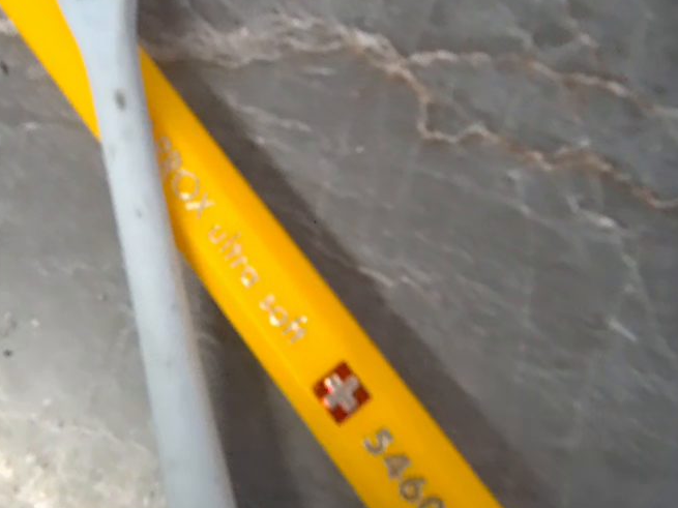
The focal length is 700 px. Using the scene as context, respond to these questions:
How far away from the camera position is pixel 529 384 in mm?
96

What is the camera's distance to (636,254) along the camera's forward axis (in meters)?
0.096

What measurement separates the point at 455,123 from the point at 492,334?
27 mm

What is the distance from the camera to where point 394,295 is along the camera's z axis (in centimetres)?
9.6

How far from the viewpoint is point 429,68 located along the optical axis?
0.316 ft

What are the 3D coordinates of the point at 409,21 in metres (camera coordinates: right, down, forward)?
(0.009, -0.029, 0.096)

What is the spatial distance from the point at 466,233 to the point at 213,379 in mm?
39

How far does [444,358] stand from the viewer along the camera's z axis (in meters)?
0.096

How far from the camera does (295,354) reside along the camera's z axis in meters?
0.086

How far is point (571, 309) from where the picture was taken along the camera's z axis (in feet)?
0.315

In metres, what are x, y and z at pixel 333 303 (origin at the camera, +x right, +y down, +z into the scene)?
(-0.001, 0.006, 0.087)

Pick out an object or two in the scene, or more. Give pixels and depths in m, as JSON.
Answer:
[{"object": "yellow plastic toothbrush", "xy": [376, 430], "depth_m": 0.085}, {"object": "pale blue-grey plastic toothbrush", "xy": [161, 248], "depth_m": 0.083}]

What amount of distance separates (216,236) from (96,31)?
0.027 m

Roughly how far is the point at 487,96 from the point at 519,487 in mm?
49

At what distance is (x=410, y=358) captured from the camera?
0.096 metres
